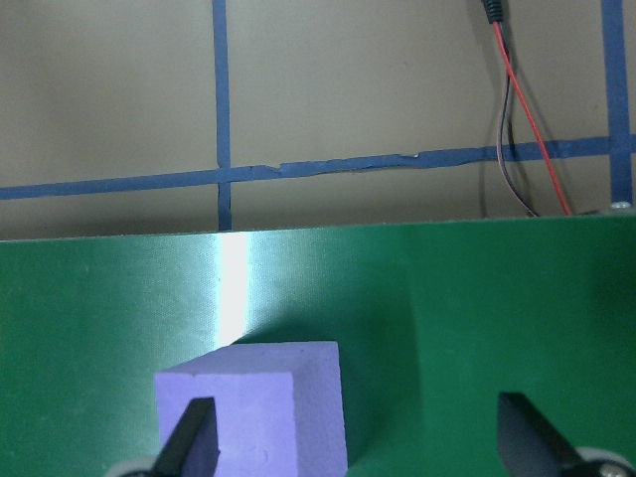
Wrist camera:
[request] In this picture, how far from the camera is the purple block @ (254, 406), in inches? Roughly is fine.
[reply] 7 inches
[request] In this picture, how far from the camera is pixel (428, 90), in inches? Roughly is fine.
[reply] 11 inches
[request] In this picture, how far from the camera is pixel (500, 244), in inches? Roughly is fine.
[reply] 8 inches
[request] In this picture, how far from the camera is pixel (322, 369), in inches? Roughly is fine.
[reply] 8 inches
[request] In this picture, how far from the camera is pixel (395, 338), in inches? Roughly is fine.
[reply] 8 inches
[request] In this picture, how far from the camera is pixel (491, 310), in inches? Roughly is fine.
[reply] 8 inches
